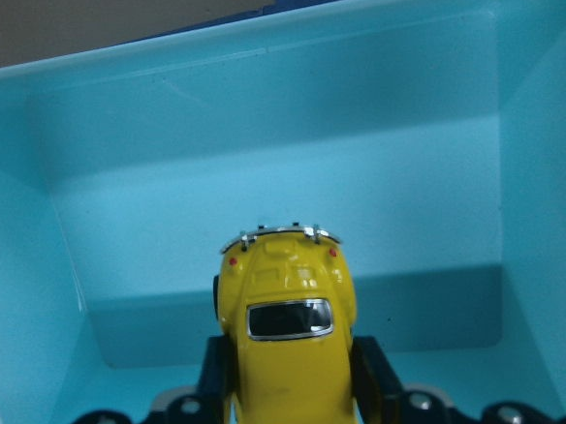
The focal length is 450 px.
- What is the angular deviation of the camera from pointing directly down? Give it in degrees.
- 19 deg.
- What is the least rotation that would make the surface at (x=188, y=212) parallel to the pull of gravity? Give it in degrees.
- 88 deg.
